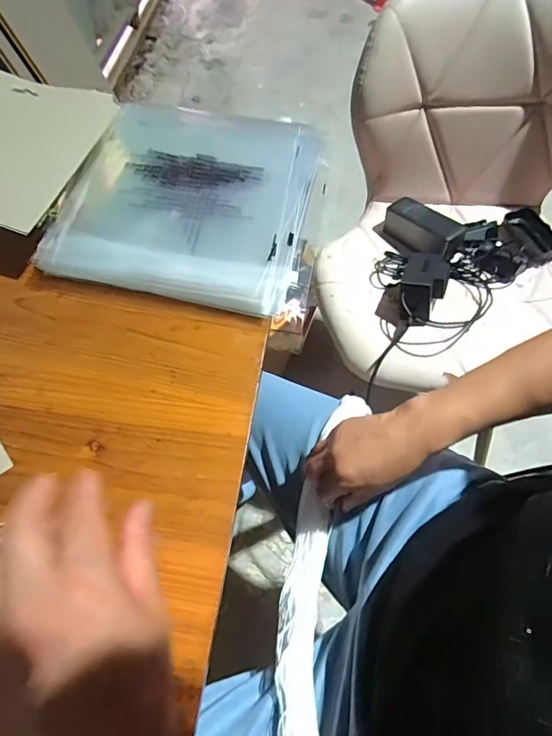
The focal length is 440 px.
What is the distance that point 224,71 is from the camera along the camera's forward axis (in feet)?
6.024

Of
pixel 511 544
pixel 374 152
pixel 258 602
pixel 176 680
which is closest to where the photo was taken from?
pixel 176 680

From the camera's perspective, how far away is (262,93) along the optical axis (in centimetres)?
166.0

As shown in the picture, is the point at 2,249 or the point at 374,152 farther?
the point at 374,152

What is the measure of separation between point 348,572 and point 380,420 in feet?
0.575

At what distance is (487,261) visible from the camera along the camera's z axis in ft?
2.376

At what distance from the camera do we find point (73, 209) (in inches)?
15.71

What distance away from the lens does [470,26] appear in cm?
66.2

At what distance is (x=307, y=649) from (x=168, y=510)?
0.674 ft

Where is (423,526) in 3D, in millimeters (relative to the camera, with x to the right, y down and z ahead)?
(142, 154, 430)

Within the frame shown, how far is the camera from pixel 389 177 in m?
0.792

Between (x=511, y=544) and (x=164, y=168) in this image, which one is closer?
(x=511, y=544)

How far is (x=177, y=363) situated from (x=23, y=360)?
0.123m

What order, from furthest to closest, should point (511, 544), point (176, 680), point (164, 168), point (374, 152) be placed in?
point (374, 152) > point (164, 168) > point (511, 544) > point (176, 680)

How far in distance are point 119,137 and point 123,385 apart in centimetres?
28.2

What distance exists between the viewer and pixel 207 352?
1.190 feet

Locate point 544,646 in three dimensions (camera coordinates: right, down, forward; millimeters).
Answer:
(134, 139, 221)

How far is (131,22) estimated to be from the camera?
1973 mm

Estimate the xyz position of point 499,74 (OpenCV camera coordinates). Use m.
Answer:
(0.341, -0.449, 0.702)

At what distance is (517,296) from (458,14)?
412 mm

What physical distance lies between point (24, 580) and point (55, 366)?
202mm

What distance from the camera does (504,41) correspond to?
67.9cm

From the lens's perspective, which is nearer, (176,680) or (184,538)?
(176,680)
